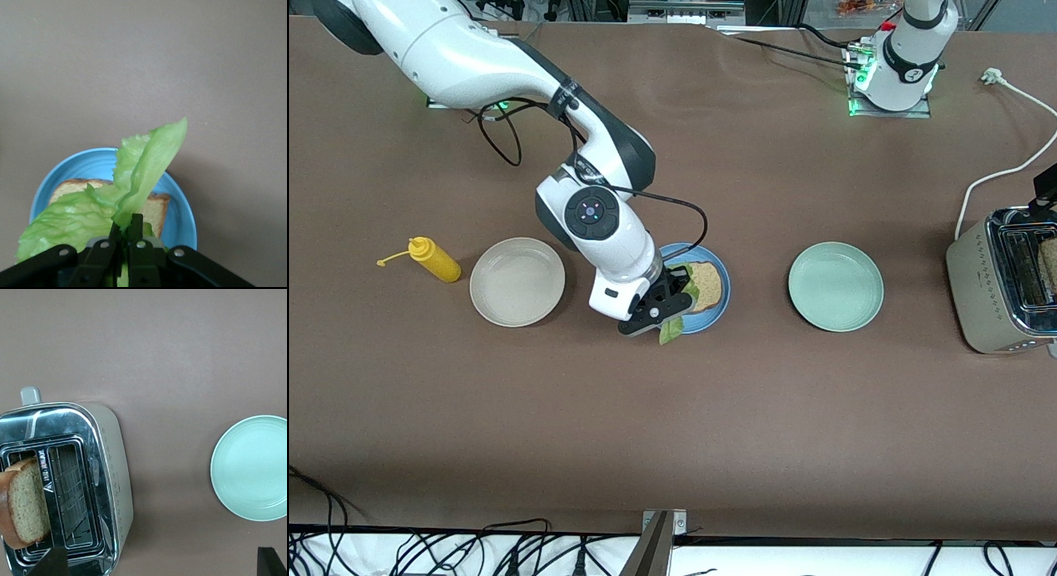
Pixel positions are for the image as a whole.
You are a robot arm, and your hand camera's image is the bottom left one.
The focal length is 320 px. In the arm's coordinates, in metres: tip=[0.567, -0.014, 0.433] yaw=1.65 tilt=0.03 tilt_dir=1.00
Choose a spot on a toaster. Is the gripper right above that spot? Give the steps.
Toaster: at (107, 479)
Going straight down, the gripper lands at: (173, 440)
Offset right in the picture ≈ -0.085 m
Offset up in the picture ≈ -0.025 m
Picture right, in the arm's axes = (cos(yaw), sin(yaw)) = (cos(1.65), sin(1.65)) = (-0.079, 0.997)
Picture up, in the arm's axes = (-sin(yaw), cos(yaw)) = (-0.997, -0.079)
Move = offset right × picture right + offset up × picture up = -0.085 × (-0.079, 0.997) + (-0.025) × (-0.997, -0.079) = (0.032, -0.083) m
New position = tip + move = (0.567, -0.014) + (0.032, -0.083) = (0.599, -0.097) m
Length of the move = √(0.032² + (-0.083)²) = 0.089 m
Lined up (within 0.02 m)? 0.089 ≥ 0.02, so no
